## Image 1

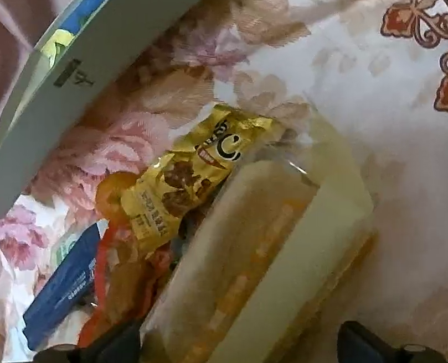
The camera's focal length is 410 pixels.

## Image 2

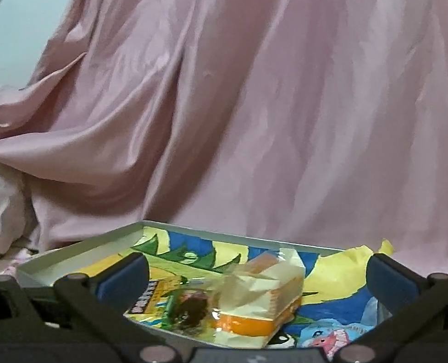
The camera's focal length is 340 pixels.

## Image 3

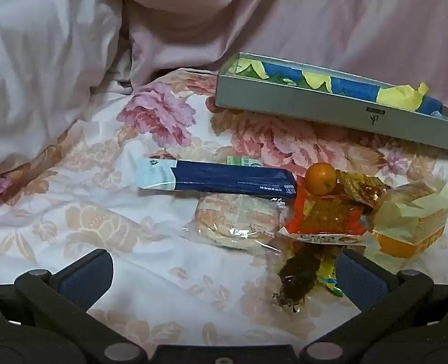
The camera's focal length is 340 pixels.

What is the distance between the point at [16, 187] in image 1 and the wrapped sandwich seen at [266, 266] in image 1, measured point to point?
~24.5cm

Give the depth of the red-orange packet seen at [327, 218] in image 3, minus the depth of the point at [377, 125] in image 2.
-16.9cm

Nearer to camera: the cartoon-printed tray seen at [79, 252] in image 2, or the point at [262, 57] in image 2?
the cartoon-printed tray seen at [79, 252] in image 2

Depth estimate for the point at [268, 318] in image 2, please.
~23.6cm

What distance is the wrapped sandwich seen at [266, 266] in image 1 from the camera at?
~10.6cm

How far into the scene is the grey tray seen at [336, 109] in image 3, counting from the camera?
~36.1cm

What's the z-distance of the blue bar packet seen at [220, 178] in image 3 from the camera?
~33.5cm

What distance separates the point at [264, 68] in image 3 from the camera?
~57.4cm

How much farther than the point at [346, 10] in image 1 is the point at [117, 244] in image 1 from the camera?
~4.3cm

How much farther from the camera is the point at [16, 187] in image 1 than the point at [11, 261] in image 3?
6.9cm

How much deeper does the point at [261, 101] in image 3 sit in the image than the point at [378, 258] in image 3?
~10.6cm

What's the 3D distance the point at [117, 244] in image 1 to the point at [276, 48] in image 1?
~15.2cm

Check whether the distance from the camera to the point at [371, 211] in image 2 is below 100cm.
yes

